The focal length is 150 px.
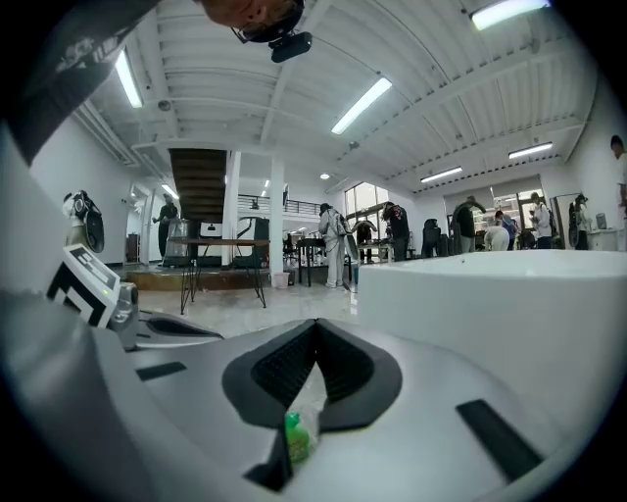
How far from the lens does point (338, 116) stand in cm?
204.0

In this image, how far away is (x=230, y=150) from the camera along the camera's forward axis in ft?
8.113

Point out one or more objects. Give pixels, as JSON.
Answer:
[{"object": "cleaner bottle", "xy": [296, 436]}]

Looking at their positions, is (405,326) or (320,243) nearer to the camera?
(405,326)

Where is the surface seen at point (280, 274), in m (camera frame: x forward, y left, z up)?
(2.514, 0.611, -0.461)

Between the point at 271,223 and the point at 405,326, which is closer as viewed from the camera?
the point at 405,326

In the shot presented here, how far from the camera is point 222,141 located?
2.199 metres

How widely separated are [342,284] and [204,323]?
2.134 metres

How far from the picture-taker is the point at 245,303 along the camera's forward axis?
65.52 inches

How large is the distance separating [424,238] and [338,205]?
5079 mm

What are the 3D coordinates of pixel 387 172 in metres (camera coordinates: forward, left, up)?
(3.802, -2.089, 2.203)

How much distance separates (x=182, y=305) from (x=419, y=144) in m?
4.851

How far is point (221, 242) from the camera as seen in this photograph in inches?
55.47

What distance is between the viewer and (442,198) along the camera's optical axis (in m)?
4.004

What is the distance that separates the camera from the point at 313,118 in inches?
82.65

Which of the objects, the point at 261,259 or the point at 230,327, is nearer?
the point at 230,327

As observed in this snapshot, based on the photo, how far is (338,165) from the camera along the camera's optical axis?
11.421ft

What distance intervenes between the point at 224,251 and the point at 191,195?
2.114 m
